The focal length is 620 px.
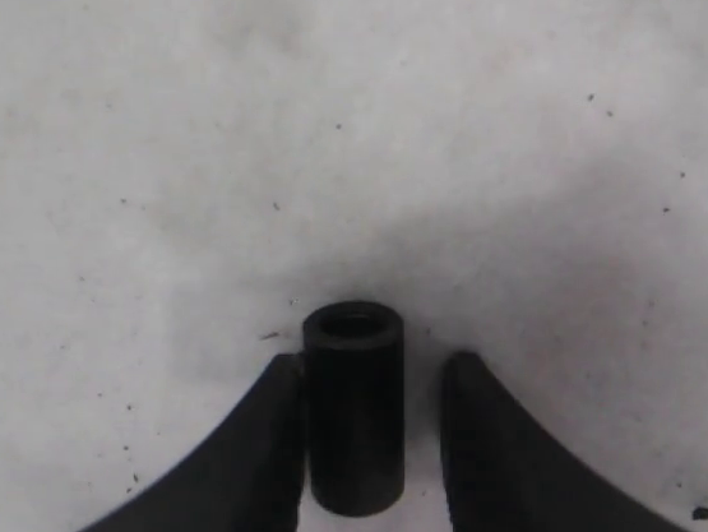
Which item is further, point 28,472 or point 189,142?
point 28,472

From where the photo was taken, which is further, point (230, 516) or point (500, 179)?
point (500, 179)

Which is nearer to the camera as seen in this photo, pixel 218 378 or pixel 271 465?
pixel 271 465

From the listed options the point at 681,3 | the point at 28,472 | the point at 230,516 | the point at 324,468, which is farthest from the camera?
the point at 28,472

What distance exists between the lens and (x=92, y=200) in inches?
4.57

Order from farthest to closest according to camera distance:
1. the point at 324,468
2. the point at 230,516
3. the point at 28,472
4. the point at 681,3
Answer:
the point at 28,472, the point at 324,468, the point at 681,3, the point at 230,516

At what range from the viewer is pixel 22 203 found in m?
0.12

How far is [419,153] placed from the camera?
0.11 m

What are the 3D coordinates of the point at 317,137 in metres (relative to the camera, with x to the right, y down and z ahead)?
(-0.006, -0.022, 0.108)

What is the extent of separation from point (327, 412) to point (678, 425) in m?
0.07

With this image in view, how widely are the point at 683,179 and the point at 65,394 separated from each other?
12.5 centimetres

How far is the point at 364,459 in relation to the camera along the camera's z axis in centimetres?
11.4

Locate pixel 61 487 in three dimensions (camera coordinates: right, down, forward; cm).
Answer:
(-6.2, 4.7, 14.1)

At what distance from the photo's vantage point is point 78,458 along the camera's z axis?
0.14 m

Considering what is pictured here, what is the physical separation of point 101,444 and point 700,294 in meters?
0.12

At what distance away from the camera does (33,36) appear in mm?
106

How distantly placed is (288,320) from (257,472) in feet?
0.15

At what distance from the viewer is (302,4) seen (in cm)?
10.0

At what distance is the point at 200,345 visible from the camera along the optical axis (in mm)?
125

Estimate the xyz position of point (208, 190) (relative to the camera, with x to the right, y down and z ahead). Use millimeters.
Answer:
(-26, -14, 113)

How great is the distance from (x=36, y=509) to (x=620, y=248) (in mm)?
134

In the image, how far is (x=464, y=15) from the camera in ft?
0.32

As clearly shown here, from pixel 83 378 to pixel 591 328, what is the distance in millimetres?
100
